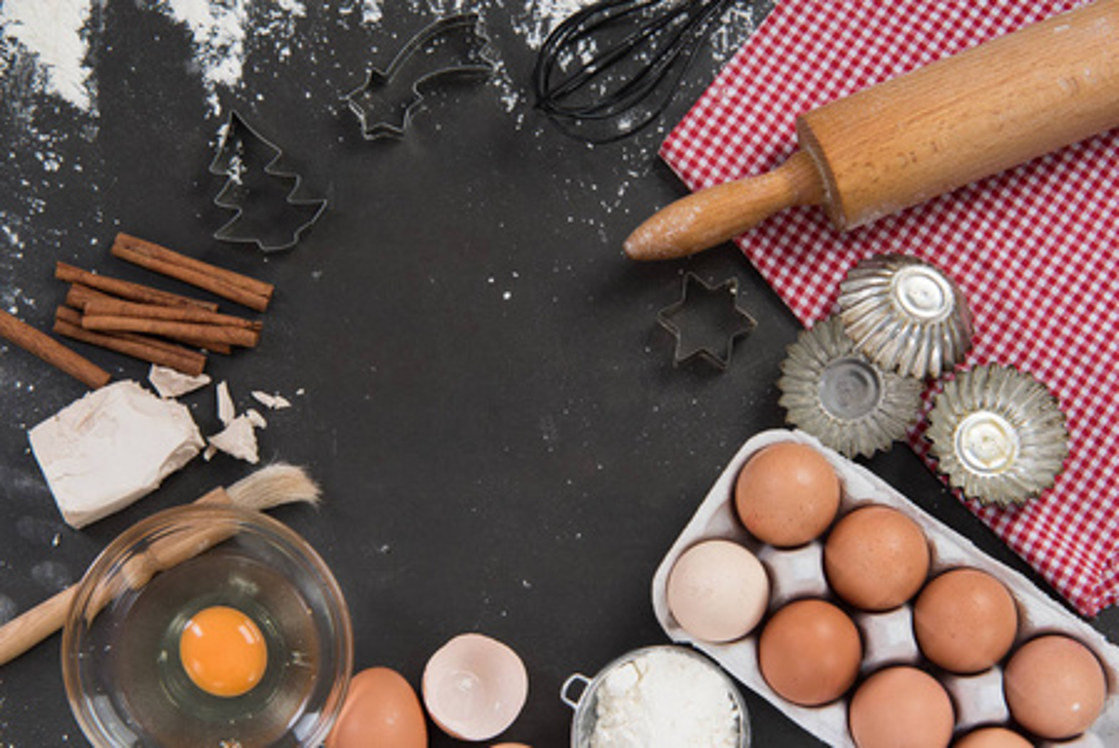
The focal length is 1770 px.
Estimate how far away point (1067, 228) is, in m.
0.796
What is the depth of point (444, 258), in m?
0.820
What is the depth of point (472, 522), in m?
0.808
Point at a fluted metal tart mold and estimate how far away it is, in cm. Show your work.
Location: (846, 392)
Opposite edges: (788, 350), (903, 435)
Span in pixels = √((903 − 788)² + (435 − 350)²) = 143 px
Real span ≈ 6.4 cm
Depth = focal length × real span ÷ span in pixels = 1770 × 6.4 ÷ 143 = 79.2 cm
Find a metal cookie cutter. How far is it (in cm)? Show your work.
Location: (417, 73)
Opposite edges: (360, 118), (479, 28)
Span in pixels = √((479 − 360)² + (118 − 28)²) = 149 px
Real span ≈ 7.0 cm
Depth = focal length × real span ÷ span in pixels = 1770 × 7.0 ÷ 149 = 83.2 cm
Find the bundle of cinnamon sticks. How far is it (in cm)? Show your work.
Location: (160, 310)
Opposite edges: (58, 307), (262, 310)
Span in pixels = √((262 − 58)² + (310 − 307)²) = 204 px
Real span ≈ 9.3 cm
Depth = focal length × real span ÷ span in pixels = 1770 × 9.3 ÷ 204 = 80.7 cm
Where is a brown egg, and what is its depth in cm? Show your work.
Location: (811, 652)
Opposite edges: (803, 704), (816, 602)
Span in pixels = √((816 − 803)² + (704 − 602)²) = 103 px
Real span ≈ 4.3 cm
Depth = focal length × real span ÷ span in pixels = 1770 × 4.3 ÷ 103 = 73.9 cm
